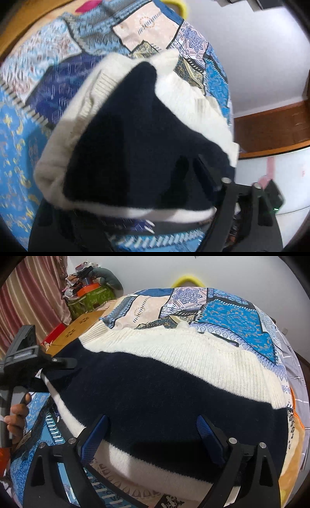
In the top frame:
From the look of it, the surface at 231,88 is 1533 mm from the camera.
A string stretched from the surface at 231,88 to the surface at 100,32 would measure 1927 mm.
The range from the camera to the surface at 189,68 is 338 mm.
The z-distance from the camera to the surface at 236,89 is 1505 mm.
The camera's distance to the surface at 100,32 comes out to 180 mm.
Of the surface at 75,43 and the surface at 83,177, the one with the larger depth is the surface at 75,43.
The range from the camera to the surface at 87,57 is 133 mm.
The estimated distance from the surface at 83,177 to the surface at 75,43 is 204 mm.
